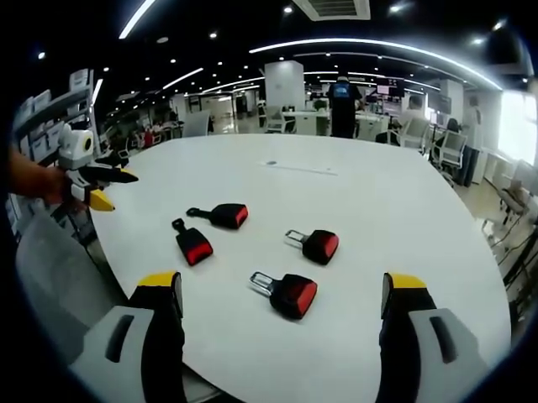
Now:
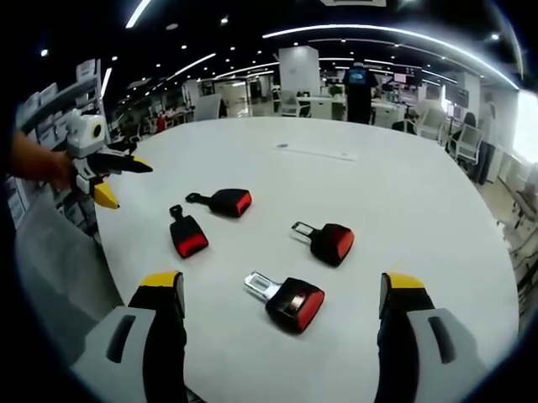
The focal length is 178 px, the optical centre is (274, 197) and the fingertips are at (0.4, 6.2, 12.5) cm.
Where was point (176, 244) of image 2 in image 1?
[185, 253]
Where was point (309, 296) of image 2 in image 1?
[305, 287]
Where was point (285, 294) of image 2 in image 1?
[285, 287]
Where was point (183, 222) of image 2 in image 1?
[187, 233]
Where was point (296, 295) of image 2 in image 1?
[294, 286]
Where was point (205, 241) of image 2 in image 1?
[210, 249]
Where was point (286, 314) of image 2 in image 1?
[287, 302]
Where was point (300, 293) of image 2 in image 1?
[297, 285]
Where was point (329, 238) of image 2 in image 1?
[318, 242]
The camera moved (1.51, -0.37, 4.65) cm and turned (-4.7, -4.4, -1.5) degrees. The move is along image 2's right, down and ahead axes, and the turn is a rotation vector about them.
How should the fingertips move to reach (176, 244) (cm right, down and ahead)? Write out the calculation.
Match in image 1: (185, 253)
Lens distortion: noticeable, but triangulation still works here
Without the rotation = (185, 253) rotated by (4.7, 4.4, 1.5) degrees = (202, 234)
Disparity in x = 202 - 176 = 26 px
Pixels from centre = 202 - 274 = -72 px
Depth = (focal length · move right - pixels from centre · move ahead) / disparity = (178 · 1.51 - (-72) · 4.65) / 26 = (268.78 - (-334.8)) / 26 = 603.58 / 26 = 23.2 cm
Right of the camera ≈ -14.7 cm
Down from the camera ≈ 7.2 cm
From the fingertips = (right, down, depth) - fingertips = (-14.7, 7.2, 23.2) - (0.4, 6.2, 12.5) = (-15.1, 1.0, 10.7) cm
Would the fingertips close on that exact spot? no
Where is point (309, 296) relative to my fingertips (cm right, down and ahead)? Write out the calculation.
Match in image 1: (305, 287)
Lens distortion: too large to triangulate
Depth ≈ 15.2 cm
Right of the camera ≈ 3.4 cm
Down from the camera ≈ 9.7 cm
From the fingertips = (right, down, depth) - fingertips = (3.4, 9.7, 15.2) - (0.4, 6.2, 12.5) = (3.0, 3.5, 2.7) cm
Would the fingertips close on that exact spot? no
